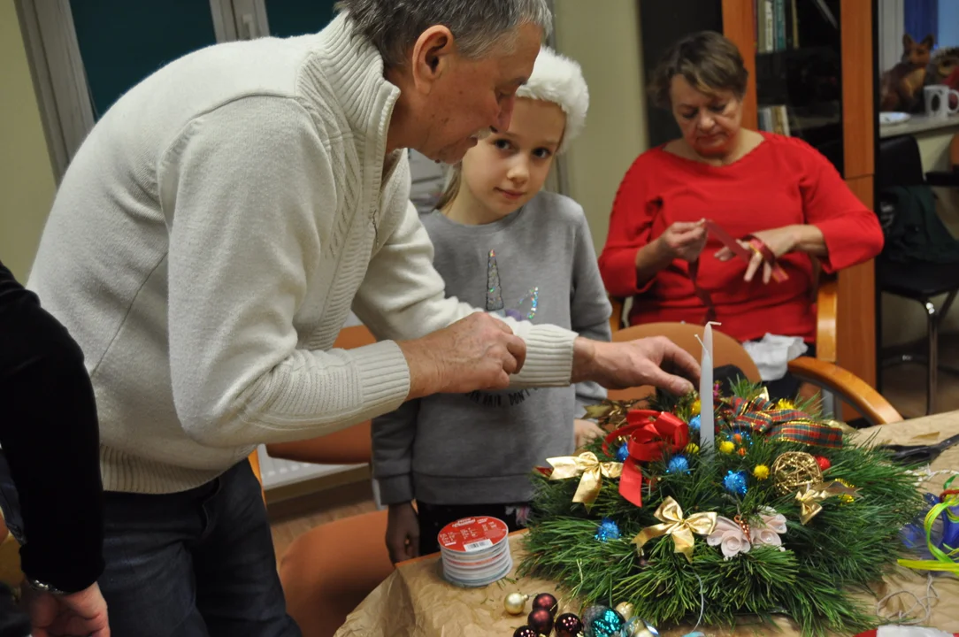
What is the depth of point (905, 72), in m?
3.18
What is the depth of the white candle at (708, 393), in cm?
98.3
